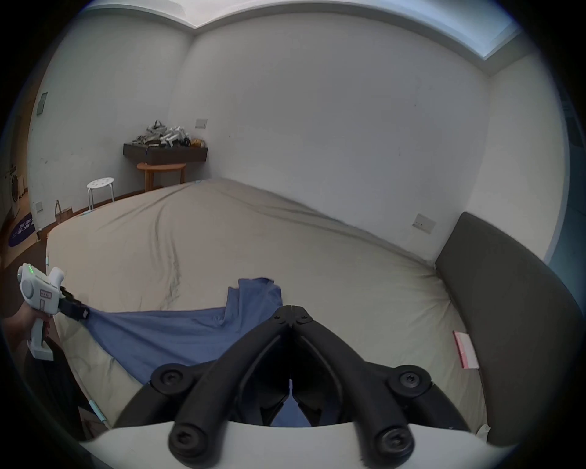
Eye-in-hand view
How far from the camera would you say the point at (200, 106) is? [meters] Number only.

1.293

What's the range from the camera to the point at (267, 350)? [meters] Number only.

0.067

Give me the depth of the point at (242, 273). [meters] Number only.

0.539

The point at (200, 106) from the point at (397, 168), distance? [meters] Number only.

1.908

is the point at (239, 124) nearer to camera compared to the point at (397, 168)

Nope.

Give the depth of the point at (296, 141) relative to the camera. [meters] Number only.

1.168

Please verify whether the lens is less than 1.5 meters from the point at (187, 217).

Yep.

